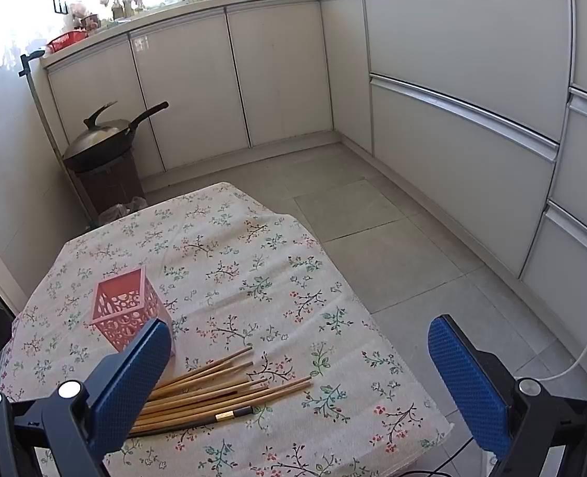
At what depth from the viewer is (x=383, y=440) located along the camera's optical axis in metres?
0.264

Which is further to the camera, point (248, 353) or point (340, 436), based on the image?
point (248, 353)

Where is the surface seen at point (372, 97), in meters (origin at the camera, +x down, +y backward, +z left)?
(-0.501, -1.038, -0.277)

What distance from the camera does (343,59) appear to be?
3.695 ft

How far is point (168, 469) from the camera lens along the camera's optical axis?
0.259 m

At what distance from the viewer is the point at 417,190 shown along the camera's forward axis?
101.4 cm

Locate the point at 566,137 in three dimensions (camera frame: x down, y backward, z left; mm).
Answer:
(-172, -381, -468)

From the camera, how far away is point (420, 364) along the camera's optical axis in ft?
1.945

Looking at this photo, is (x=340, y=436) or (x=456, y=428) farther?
(x=456, y=428)

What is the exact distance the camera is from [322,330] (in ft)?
1.275

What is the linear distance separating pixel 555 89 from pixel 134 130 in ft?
4.062

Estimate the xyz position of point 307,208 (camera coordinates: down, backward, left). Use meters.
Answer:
(-0.107, -1.123, -0.049)

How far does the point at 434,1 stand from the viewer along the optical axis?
21.72 inches

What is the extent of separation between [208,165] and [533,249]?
1316 millimetres

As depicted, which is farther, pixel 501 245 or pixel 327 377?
pixel 501 245

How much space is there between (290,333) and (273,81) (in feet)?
3.928

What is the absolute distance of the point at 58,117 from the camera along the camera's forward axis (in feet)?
3.435

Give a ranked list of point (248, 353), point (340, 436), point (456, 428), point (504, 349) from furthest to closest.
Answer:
point (504, 349)
point (456, 428)
point (248, 353)
point (340, 436)

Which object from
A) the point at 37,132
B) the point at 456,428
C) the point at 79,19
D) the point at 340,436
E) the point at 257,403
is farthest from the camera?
the point at 79,19

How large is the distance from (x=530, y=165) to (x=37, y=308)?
101.5 centimetres

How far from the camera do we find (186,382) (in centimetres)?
34.6

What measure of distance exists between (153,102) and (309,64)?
696 millimetres

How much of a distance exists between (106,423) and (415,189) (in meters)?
1.092
